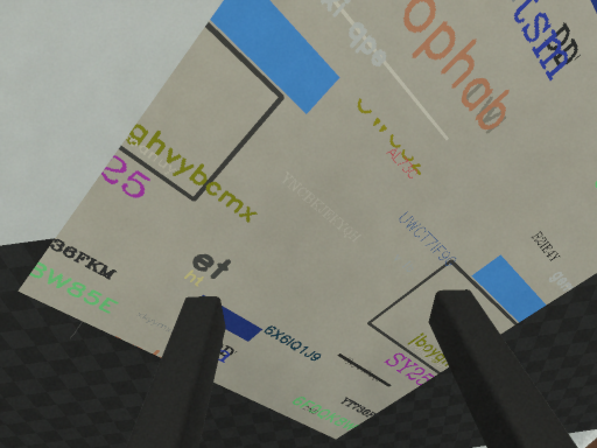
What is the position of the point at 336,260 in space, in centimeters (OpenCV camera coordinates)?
(1.8, 1.7, 15.4)

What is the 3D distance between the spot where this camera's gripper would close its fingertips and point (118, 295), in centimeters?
10.0

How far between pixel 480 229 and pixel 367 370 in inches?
4.10

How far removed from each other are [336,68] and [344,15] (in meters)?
0.015

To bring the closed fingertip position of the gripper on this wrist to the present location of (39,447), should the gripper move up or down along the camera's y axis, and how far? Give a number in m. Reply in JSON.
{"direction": "down", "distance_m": 0.109}

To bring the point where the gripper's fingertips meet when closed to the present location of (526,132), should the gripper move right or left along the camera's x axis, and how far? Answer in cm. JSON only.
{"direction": "right", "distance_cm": 8.0}

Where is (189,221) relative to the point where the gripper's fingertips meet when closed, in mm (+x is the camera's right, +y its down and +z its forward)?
(-56, -32, 18)

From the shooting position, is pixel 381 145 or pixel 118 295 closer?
pixel 381 145

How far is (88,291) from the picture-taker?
151 millimetres

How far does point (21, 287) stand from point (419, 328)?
19.5 cm

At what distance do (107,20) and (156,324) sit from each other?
13.0cm

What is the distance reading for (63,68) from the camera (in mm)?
107

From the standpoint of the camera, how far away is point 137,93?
11.3 centimetres

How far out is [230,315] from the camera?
0.165 metres

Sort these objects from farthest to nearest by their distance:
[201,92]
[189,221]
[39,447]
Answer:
1. [39,447]
2. [189,221]
3. [201,92]

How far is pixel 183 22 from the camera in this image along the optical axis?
10.4 cm

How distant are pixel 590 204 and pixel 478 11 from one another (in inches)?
4.11

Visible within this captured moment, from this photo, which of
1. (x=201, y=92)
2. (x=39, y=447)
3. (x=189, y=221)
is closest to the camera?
(x=201, y=92)

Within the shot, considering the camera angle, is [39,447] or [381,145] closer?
[381,145]

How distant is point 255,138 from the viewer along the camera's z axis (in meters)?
0.123

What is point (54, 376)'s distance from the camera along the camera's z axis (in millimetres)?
176

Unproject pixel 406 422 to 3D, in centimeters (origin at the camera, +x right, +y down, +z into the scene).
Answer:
(7.4, 13.7, 22.7)

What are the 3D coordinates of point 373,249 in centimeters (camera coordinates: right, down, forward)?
(3.5, 1.2, 15.2)

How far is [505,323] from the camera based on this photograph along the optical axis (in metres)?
0.185

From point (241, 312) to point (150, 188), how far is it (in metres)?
0.074

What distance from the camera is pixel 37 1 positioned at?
0.098 meters

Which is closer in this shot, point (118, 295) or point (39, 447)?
point (118, 295)
